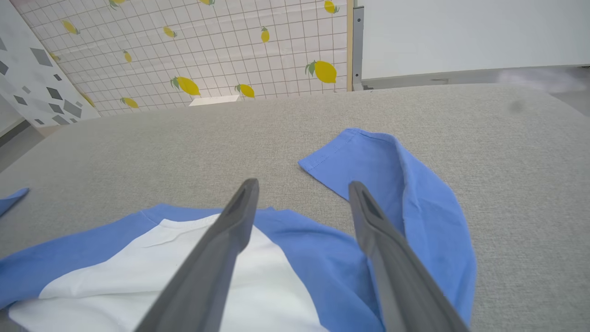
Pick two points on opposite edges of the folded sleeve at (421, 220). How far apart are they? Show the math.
True span: about 19.8 cm
Edges: (335, 138), (475, 273)
Span in the image = sqrt((475 - 335)^2 + (273 - 138)^2) = 194 px
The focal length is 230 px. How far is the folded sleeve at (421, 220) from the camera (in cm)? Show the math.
Depth = focal length * true span / span in the image = 230 * 19.8 / 194 = 23.5 cm
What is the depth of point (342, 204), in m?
0.236
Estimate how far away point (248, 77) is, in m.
0.918
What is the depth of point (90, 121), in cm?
50.9
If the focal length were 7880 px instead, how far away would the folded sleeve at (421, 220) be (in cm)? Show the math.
Depth = focal length * true span / span in the image = 7880 * 19.8 / 194 = 804.2 cm
